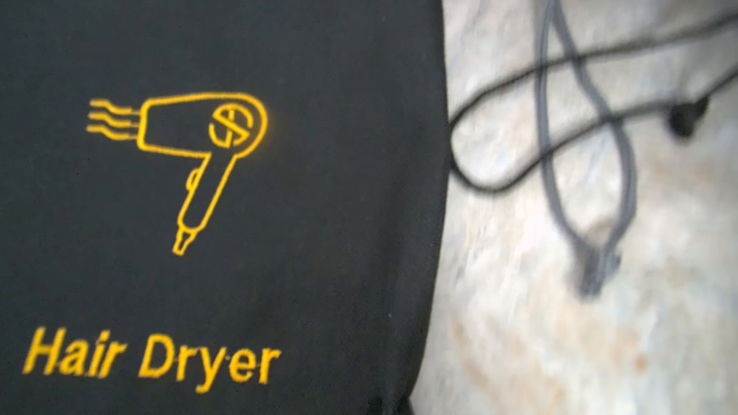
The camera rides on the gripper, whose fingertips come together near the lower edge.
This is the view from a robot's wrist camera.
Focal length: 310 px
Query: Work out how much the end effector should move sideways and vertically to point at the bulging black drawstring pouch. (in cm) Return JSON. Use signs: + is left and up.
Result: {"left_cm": 7.2, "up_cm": 6.7}
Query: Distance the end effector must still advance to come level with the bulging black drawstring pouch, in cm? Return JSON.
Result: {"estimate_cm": 6.0}
